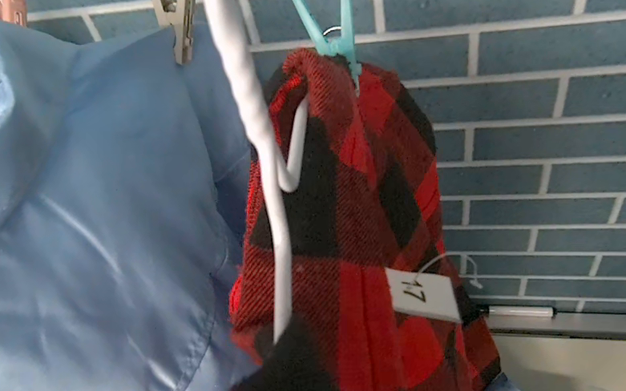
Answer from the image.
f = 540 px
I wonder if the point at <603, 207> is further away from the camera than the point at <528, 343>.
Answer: No.
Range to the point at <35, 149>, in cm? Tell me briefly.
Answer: Around 19.2 cm.
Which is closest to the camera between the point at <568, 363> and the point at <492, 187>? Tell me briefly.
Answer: It looks like the point at <492, 187> is nearer.
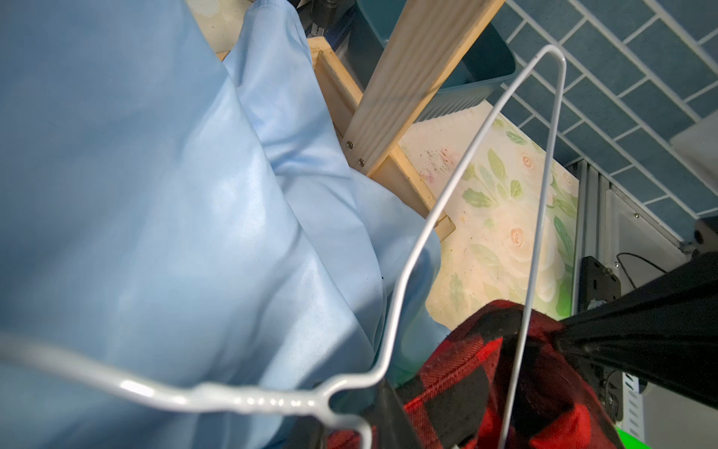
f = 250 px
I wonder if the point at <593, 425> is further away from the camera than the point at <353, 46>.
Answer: No.
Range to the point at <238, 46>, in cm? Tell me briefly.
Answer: Around 20.1 cm.
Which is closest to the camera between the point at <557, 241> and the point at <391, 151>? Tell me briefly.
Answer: It looks like the point at <391, 151> is nearer.
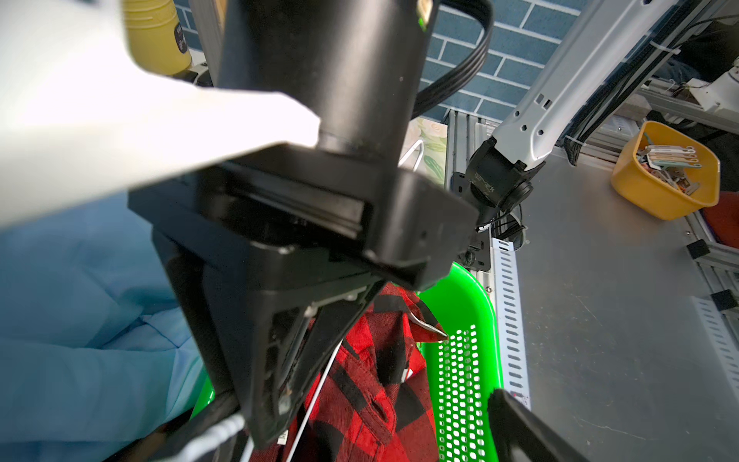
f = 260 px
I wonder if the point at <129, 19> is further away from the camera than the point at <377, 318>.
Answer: Yes.
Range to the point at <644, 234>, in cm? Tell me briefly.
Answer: Around 54.1 cm.
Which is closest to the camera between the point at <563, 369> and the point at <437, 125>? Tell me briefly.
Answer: It looks like the point at <563, 369> is nearer.
